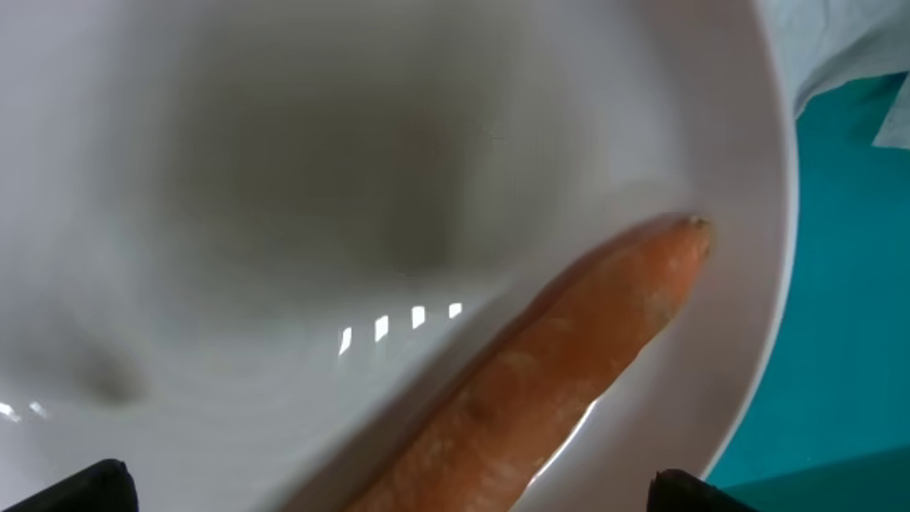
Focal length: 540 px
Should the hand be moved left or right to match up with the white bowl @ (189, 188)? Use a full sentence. To center on the white bowl @ (189, 188), the arm must translate left.
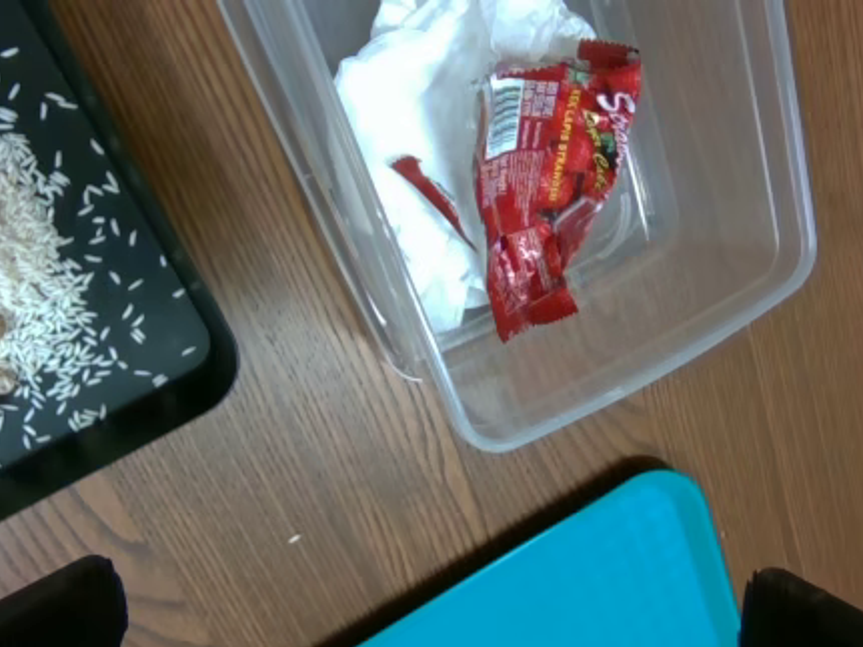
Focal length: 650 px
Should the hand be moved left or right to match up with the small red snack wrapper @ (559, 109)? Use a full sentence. To center on the small red snack wrapper @ (559, 109), the arm must translate right.
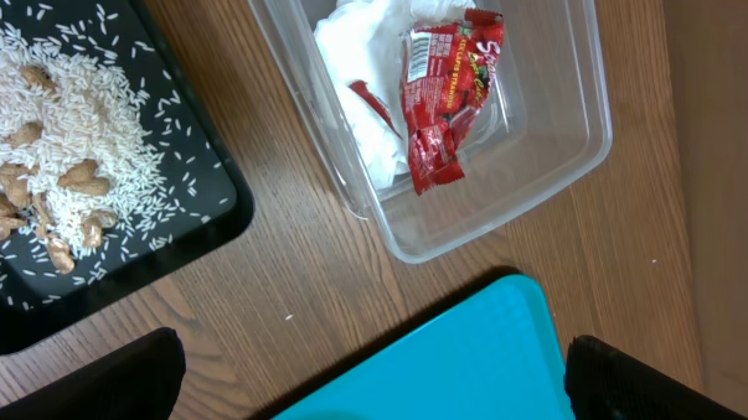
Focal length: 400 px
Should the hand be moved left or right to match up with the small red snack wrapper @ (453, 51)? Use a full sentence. To center on the small red snack wrapper @ (453, 51), the arm must translate right.
